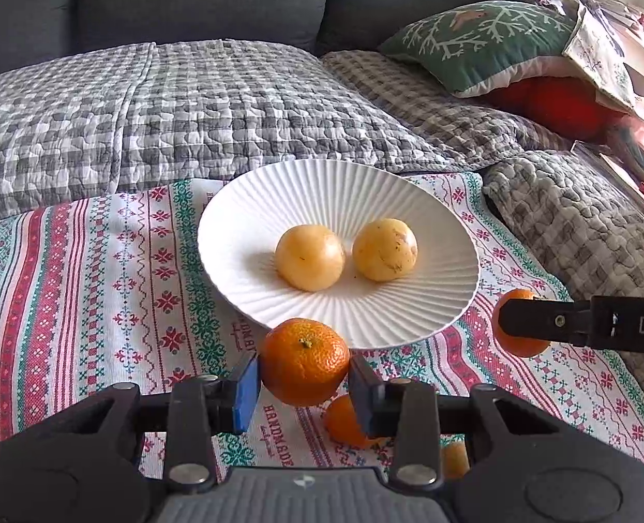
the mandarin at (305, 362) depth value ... 13.5 cm
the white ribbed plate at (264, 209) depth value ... 31.7 cm
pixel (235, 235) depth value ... 28.4 cm
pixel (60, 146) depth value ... 30.4 cm
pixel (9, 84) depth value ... 46.2 cm
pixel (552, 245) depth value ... 36.4 cm
